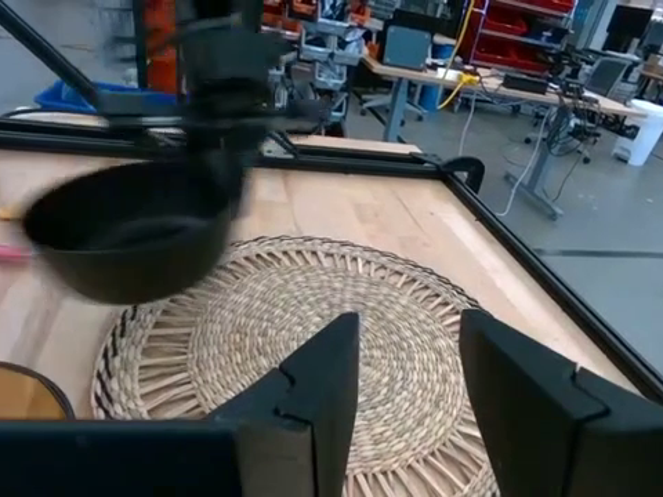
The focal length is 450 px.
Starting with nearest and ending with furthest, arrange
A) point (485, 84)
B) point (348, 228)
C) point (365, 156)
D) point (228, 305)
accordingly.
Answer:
point (228, 305)
point (348, 228)
point (365, 156)
point (485, 84)

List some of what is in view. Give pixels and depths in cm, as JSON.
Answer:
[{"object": "placemat", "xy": [270, 320], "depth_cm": 43.0}]

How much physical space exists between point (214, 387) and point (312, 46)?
82.73 inches

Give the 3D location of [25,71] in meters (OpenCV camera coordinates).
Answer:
(-2.223, -1.295, 3.409)

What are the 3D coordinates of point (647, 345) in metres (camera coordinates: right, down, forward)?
(1.430, 0.442, 1.895)

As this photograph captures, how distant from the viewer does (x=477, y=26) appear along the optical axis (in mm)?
4450

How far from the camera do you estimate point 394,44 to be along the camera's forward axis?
7.486 ft

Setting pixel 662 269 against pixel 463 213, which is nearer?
pixel 463 213

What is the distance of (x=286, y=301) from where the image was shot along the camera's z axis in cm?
45.9

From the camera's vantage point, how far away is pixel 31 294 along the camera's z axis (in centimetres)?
42.3

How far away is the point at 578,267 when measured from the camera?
2.407 meters

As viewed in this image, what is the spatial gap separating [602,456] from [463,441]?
0.328 m

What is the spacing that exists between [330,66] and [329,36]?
0.136m

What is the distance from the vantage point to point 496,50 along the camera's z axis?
4582 millimetres

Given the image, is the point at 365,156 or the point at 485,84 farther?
the point at 485,84

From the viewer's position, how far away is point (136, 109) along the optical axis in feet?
1.104

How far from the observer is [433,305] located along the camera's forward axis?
0.490 meters

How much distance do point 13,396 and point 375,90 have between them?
4.585 meters
